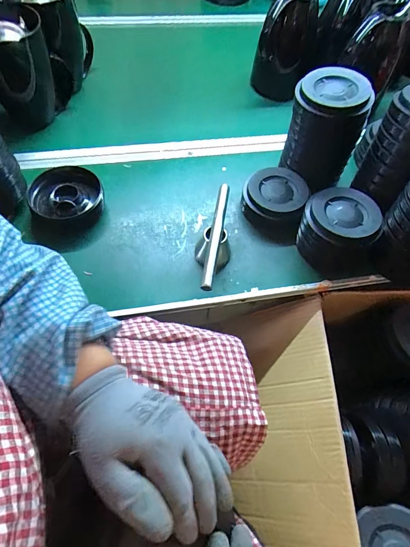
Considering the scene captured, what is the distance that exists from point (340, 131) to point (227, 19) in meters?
0.72

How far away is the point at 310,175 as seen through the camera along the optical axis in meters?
0.66

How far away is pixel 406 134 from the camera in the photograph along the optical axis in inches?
21.21

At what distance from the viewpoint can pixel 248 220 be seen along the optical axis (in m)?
0.63

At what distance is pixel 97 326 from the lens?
29.4 cm

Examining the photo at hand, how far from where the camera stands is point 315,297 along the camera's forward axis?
585 millimetres

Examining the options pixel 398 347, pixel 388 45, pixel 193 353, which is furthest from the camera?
pixel 388 45

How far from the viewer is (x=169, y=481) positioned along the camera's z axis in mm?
237

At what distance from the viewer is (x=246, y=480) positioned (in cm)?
52.7

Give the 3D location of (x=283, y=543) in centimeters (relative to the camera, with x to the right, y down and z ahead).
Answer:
(10.7, 36.9, 45.6)

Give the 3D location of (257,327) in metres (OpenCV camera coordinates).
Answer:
(0.099, 0.103, 0.635)

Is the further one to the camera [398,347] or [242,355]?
[398,347]

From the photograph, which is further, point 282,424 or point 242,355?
point 282,424

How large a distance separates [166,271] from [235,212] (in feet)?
0.60

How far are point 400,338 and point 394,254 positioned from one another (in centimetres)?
14.5

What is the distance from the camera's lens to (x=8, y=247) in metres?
0.31

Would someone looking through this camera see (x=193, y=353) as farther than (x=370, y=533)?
No

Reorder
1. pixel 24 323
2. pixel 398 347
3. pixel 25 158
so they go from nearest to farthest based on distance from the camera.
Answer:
1. pixel 24 323
2. pixel 398 347
3. pixel 25 158

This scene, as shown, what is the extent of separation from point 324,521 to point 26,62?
0.85m

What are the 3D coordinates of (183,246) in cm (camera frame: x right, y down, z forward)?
(-3.7, -4.8, 58.3)

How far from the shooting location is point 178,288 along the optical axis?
541 millimetres

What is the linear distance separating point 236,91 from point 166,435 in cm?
134.2

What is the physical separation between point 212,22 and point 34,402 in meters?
1.15
